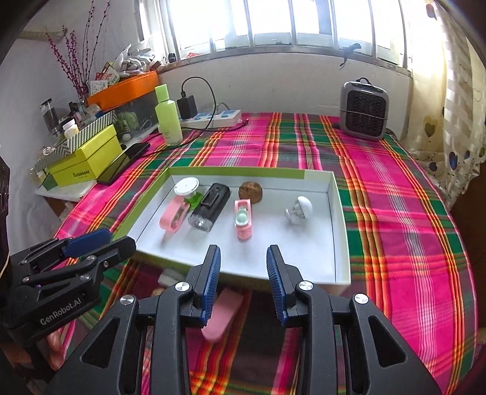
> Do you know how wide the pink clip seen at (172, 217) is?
about 2.6 cm
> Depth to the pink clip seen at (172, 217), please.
about 21.1 cm
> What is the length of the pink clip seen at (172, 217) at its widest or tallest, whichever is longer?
about 4.5 cm
